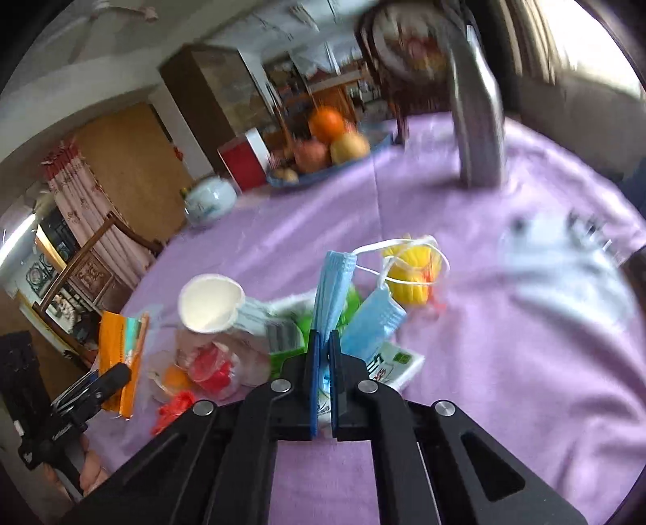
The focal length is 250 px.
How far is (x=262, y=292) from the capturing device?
258 millimetres

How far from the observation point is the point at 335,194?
14.15 inches

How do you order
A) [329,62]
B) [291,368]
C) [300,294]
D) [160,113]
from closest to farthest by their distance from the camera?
[291,368] < [300,294] < [160,113] < [329,62]

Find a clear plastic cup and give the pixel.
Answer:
[214,360]

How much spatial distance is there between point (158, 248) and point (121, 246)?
2.910ft

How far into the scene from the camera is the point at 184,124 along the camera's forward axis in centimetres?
172.8

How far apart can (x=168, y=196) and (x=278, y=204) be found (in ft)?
6.41

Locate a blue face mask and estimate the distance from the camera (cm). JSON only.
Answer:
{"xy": [335, 283], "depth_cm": 12.0}

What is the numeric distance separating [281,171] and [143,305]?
384 millimetres

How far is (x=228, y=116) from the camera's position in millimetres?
1783

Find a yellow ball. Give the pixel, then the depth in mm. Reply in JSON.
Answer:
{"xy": [412, 275], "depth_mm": 161}

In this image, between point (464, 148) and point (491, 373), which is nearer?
point (491, 373)

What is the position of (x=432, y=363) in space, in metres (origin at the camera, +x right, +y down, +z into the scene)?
(0.068, 0.056, 0.141)

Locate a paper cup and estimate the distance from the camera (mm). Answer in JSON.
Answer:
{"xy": [210, 299], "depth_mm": 182}

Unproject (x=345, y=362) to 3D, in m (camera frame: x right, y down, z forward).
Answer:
(0.008, 0.035, 0.095)

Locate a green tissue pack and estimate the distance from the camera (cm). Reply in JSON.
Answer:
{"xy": [291, 335], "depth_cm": 13.1}

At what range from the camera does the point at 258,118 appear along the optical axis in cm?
235.0

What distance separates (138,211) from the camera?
1.47m

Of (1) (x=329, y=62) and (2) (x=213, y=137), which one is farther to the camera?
(1) (x=329, y=62)

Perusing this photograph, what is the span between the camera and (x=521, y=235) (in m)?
0.18

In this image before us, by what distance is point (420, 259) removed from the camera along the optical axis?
0.17 meters

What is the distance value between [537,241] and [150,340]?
0.47 meters
